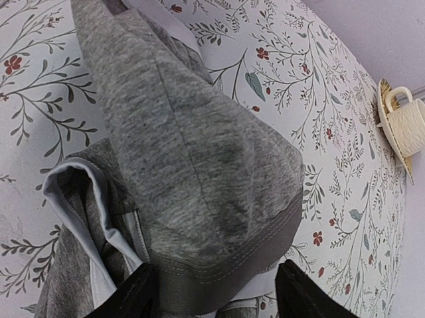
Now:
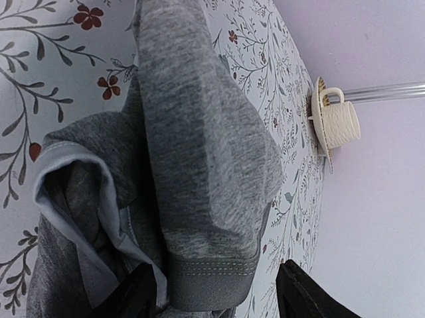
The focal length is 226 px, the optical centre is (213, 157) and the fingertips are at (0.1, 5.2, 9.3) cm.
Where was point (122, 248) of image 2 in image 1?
[111, 242]
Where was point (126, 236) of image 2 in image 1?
[116, 233]
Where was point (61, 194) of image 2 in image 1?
[79, 199]
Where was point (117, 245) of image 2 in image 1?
[107, 239]
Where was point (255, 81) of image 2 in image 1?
[297, 93]
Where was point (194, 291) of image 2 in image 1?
[172, 292]
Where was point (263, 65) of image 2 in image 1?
[306, 76]
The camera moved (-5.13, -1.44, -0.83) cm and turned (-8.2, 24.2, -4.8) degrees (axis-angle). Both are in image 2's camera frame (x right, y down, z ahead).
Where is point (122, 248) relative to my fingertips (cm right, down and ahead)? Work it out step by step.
Same point in image 1: (111, 242)
Lens distortion: large, but it has little effect on this depth
Corrected for the turn = (111, 242) rotated by (8.2, -24.2, 4.8) degrees = (-41, 214)
Shift in x = -41 - 122 = -163 px
Pixels from centre = -41 - 213 = -254 px
Depth = (focal length × move right - pixels from centre × move ahead) / shift = (226 × (-5.13) - (-254) × (-0.83)) / (-163) = (-1159.38 - 210.82) / (-163) = -1370.2 / (-163) = 8.4 cm
Right of the camera ≈ -3.8 cm
Down from the camera ≈ 3.8 cm
Offset = (right, down, depth) - fingertips = (-3.8, 3.8, 8.4) - (0.1, 5.2, 9.3) = (-3.9, -1.4, -0.9) cm
Between the fingers? maybe
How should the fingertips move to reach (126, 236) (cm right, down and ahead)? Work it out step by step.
Same point in image 1: (116, 233)
Lens distortion: large, but it has little effect on this depth
Corrected for the turn = (116, 233) rotated by (8.2, -24.2, 4.8) degrees = (-32, 203)
Shift in x = -32 - 126 = -158 px
Pixels from centre = -32 - 213 = -245 px
Depth = (focal length × move right - pixels from centre × move ahead) / shift = (226 × (-5.13) - (-245) × (-0.83)) / (-158) = (-1159.38 - 203.35) / (-158) = -1362.73 / (-158) = 8.6 cm
Right of the camera ≈ -3.7 cm
Down from the camera ≈ 3.3 cm
Offset = (right, down, depth) - fingertips = (-3.7, 3.3, 8.6) - (0.1, 5.2, 9.3) = (-3.8, -1.9, -0.7) cm
Between the fingers? no
